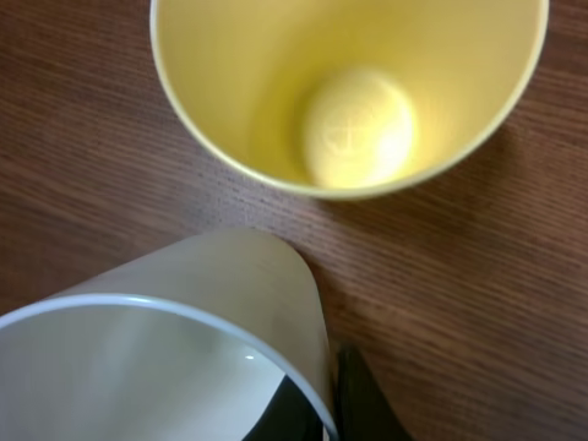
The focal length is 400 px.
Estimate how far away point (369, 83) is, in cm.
15.5
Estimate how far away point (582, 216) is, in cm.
15.2
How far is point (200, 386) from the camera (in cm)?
13.1
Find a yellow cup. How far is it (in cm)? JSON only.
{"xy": [339, 93], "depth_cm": 15.6}
